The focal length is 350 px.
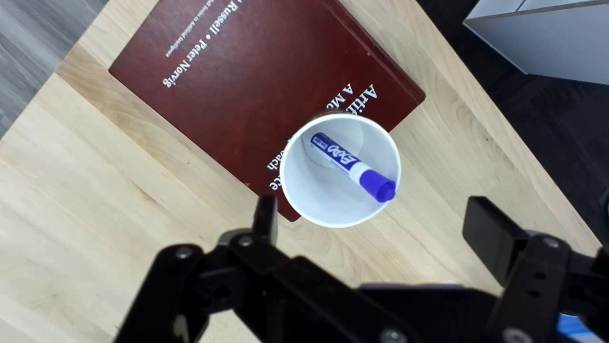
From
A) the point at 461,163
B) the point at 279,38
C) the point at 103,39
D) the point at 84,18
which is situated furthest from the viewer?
the point at 84,18

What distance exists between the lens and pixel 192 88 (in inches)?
13.41

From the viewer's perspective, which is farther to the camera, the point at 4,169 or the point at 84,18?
the point at 84,18

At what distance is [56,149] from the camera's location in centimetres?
39.9

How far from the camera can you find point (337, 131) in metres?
0.325

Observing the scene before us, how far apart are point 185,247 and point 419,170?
34.7 centimetres

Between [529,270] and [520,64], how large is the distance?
129.6cm

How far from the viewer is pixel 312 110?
34.7cm

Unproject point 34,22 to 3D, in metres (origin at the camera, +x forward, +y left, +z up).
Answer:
(1.171, 0.912, 0.503)

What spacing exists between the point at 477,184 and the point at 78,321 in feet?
1.821

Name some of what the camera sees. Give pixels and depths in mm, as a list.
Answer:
- blue marker (349, 165): 276 mm
- maroon hardcover book (248, 71): 335 mm
- cup (328, 205): 286 mm

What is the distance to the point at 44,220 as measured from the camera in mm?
429

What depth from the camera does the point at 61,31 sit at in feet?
3.871

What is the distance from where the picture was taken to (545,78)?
1227 millimetres

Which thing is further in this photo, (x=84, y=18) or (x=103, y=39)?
(x=84, y=18)

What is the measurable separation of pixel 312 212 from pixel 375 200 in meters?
0.050

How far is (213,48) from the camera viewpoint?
1.075 ft

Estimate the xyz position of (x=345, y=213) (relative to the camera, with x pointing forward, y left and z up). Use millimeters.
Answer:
(278, -31, -33)
